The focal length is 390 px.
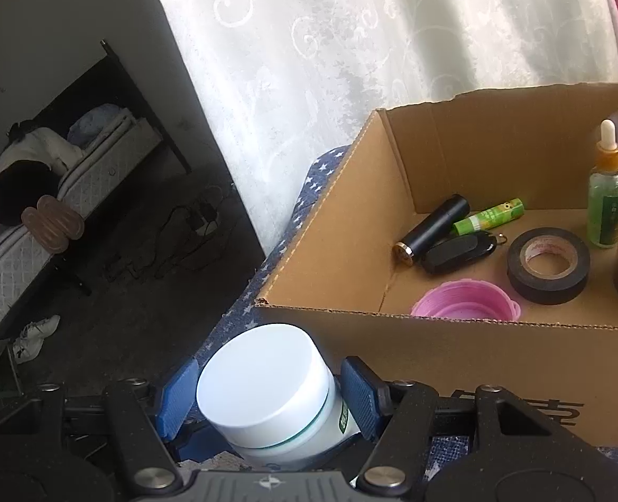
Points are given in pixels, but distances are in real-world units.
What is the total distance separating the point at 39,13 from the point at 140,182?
1.362 metres

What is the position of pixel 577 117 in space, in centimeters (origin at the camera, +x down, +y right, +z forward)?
(-10.2, 20.5, 23.5)

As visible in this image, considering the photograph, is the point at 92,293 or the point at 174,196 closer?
the point at 92,293

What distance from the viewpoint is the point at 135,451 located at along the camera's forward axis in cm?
5.8

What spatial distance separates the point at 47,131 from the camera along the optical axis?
63.80 inches

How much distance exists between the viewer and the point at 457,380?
160mm

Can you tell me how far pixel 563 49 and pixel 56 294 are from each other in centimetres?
227.2

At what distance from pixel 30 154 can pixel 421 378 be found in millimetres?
1904

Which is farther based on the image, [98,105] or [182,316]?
[98,105]

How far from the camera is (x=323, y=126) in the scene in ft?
1.849

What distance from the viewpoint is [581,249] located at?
0.777ft

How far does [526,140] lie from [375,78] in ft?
1.185

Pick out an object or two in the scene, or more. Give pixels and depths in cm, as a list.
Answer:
- cardboard box (459,359): 14.8 cm

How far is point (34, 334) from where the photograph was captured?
145.5cm

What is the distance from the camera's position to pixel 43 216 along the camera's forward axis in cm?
135.2

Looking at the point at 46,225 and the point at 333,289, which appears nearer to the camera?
the point at 333,289

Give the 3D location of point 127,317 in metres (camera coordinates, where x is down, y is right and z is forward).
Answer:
(0.251, -0.684, 1.371)

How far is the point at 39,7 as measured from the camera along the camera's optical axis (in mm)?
1656
